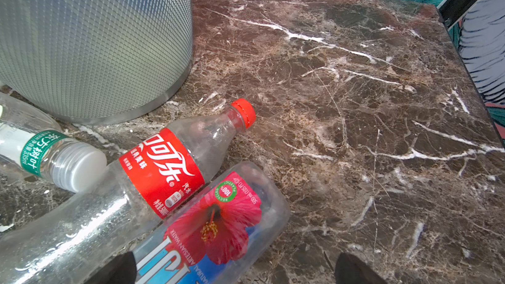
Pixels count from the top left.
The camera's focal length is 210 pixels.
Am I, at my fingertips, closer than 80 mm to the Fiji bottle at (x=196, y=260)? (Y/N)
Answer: Y.
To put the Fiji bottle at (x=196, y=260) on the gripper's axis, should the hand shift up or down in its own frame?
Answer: down
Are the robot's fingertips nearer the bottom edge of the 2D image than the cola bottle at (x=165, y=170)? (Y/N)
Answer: Y.
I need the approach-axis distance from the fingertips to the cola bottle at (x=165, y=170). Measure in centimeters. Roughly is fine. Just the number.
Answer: 8
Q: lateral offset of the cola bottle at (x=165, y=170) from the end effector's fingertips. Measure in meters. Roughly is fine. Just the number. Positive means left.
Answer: 0.05
